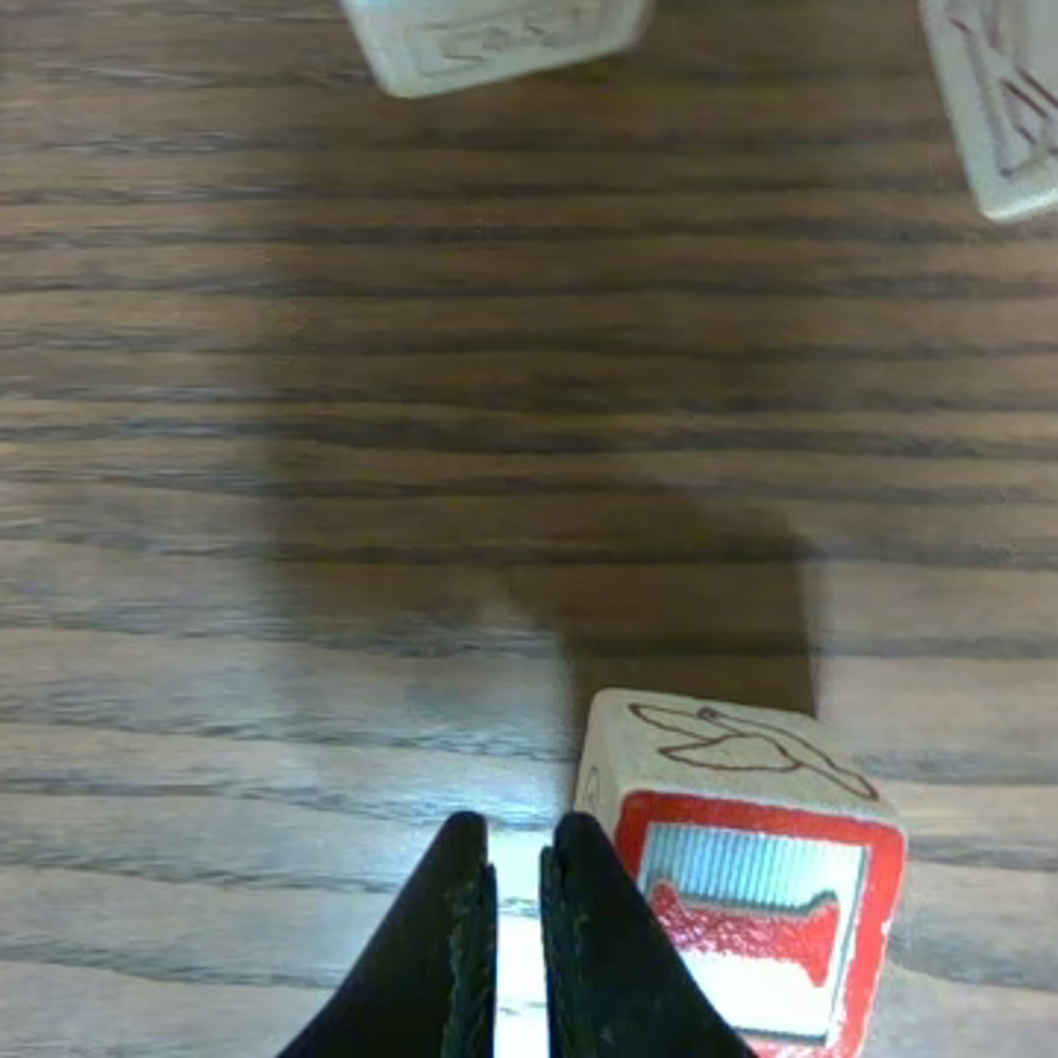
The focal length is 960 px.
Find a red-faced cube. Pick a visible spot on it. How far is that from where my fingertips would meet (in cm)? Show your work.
Where the fingertips would meet: pixel (503, 868), depth ≈ 9.5 cm
Red-faced cube: pixel (750, 821), depth ≈ 9.3 cm
Ahead = object depth − fingertip depth = 9.3 − 9.5 = -0.2 cm
Right of the fingertips ≈ 2.4 cm
Down from the fingertips ≈ -0.5 cm
Total distance = √(ahead² + right² + down²) = √((-0.2)² + 2.4² + (-0.5)²) = 2.5 cm
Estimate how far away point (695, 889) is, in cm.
9.4
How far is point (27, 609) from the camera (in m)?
0.121
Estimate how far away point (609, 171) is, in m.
0.113
